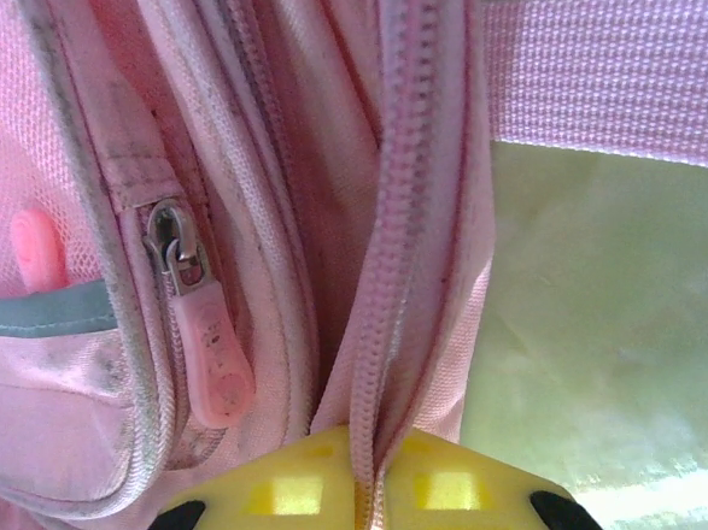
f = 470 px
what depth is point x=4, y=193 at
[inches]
4.5 inches

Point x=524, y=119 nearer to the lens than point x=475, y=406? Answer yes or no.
yes

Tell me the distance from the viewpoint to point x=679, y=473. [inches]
3.6 inches

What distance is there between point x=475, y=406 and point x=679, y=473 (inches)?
1.7 inches

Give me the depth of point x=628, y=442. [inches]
3.8 inches

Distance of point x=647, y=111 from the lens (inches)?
3.2 inches

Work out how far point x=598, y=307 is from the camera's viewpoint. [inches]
3.6 inches

